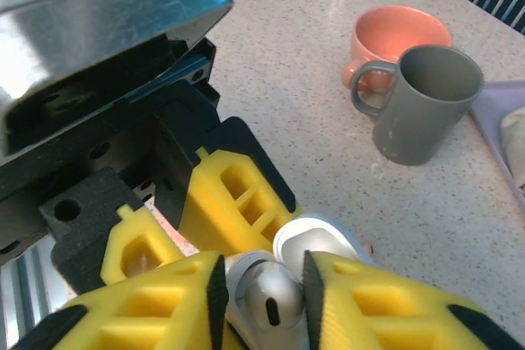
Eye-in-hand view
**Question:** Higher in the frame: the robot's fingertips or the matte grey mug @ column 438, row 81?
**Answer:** the matte grey mug @ column 438, row 81

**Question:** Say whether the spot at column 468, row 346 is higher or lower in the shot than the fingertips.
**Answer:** lower

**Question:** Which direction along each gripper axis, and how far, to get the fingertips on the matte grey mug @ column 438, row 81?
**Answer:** right 187 millimeters, down 37 millimeters, forward 290 millimeters

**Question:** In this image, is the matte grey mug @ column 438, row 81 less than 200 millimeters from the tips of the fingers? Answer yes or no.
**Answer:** no

